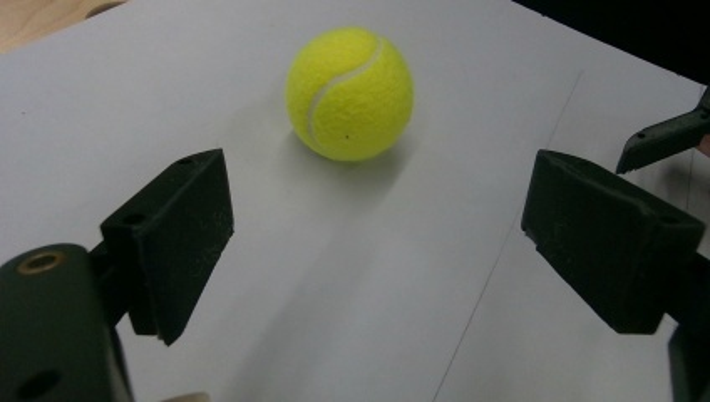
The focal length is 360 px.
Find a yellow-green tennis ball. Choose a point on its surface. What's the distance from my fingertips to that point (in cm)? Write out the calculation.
Where the fingertips would meet: at (371, 185), depth ≈ 10.8 cm
Yellow-green tennis ball: at (349, 82), depth ≈ 16.1 cm
Forward = object depth - fingertip depth = 16.1 - 10.8 = 5.3 cm
Right of the fingertips ≈ -0.7 cm
Down from the fingertips ≈ -4.8 cm
Total distance = √(forward² + right² + down²) = √(5.3² + (-0.7)² + (-4.8)²) = 7.2 cm
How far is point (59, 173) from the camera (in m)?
0.179
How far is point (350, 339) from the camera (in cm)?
15.7
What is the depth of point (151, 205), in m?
0.072
